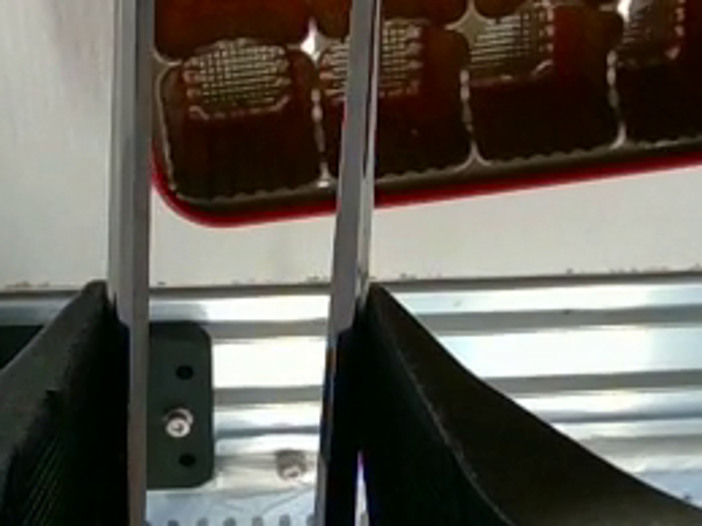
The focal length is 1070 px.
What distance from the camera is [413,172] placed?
0.307 metres

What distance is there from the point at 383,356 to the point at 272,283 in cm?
26.2

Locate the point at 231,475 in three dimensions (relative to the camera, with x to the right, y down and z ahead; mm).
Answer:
(-46, 81, 414)

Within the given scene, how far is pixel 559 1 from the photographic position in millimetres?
297

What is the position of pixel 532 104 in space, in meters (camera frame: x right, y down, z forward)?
(0.053, -0.047, 0.315)

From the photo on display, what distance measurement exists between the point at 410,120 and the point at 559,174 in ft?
0.149

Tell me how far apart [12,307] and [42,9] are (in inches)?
4.36

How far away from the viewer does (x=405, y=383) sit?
4.25 inches

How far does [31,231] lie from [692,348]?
0.249 metres

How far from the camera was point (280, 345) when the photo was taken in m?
0.391

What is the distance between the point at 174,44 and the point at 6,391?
207mm

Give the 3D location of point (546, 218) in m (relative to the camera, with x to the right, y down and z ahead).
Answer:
(0.068, -0.016, 0.382)

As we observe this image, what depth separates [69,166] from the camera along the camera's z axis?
0.344m

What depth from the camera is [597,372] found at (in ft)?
1.372

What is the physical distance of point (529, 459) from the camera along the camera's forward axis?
0.090 meters

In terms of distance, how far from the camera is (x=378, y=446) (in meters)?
0.116

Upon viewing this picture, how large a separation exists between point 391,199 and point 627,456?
0.193 metres

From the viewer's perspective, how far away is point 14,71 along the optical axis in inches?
12.77
